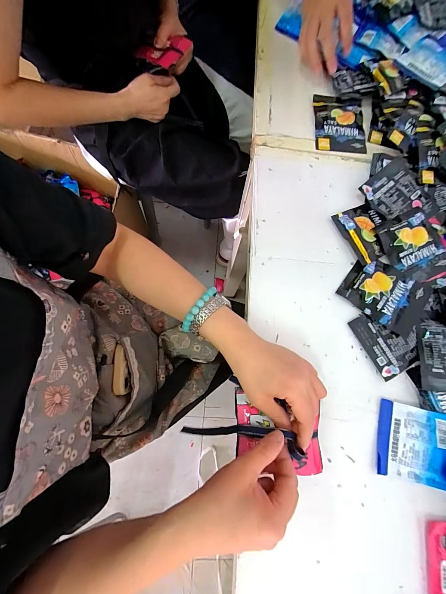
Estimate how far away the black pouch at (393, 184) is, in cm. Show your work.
Edges: (393, 158), (431, 214)
Real size ≈ 10.5 cm
Size in pixels = √((431 − 393)² + (214 − 158)²) = 68 px
Focal length ≈ 250 px
Depth = focal length × real size ÷ size in pixels = 250 × 10.5 ÷ 68 = 38.6 cm
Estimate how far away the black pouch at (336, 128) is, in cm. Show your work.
Edges: (339, 97), (339, 152)
Real size ≈ 9.4 cm
Size in pixels = 152 − 97 = 55 px
Depth = focal length × real size ÷ size in pixels = 250 × 9.4 ÷ 55 = 42.7 cm
